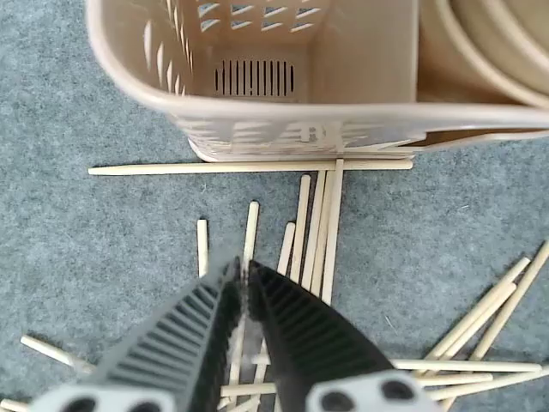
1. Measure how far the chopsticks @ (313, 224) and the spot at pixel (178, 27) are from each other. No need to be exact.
About 0.13 meters.
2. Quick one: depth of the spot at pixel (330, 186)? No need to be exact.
About 0.23 meters.
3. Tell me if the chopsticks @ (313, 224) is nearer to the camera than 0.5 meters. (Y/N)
Y.
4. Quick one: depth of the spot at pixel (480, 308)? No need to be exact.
About 0.25 meters.
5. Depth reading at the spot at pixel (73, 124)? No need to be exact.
About 0.22 meters.
